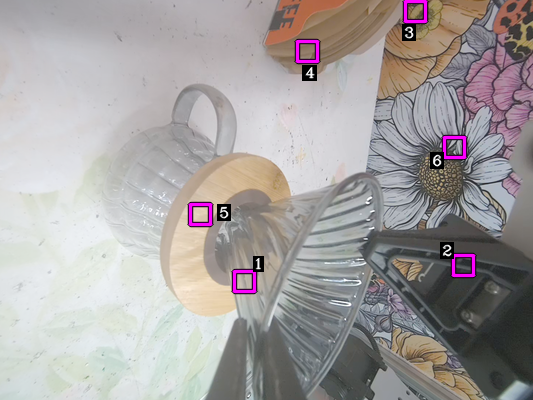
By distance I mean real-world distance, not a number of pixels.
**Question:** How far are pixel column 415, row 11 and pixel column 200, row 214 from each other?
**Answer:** About 60.3 cm apart.

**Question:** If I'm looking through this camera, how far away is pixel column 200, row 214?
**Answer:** Looks like 13.1 cm.

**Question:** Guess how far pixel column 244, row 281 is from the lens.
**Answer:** Close to 11.2 cm.

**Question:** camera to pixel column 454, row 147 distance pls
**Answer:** That's 50.8 cm.

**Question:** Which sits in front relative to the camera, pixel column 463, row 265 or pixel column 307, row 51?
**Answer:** The closer one is pixel column 463, row 265.

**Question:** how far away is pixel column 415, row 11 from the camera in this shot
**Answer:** About 49.0 cm.

